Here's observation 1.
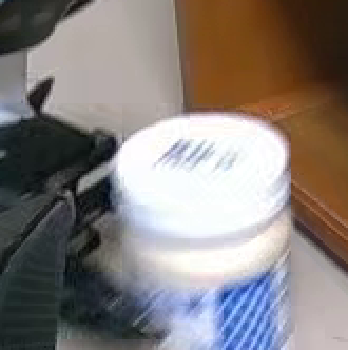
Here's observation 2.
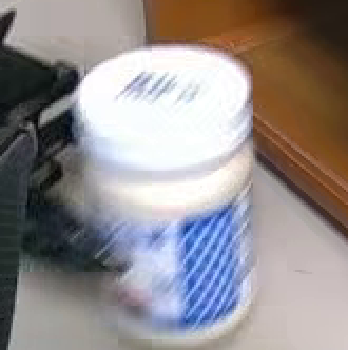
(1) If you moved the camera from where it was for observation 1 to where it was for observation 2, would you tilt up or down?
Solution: Down.
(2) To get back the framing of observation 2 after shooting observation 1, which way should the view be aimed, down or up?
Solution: Down.
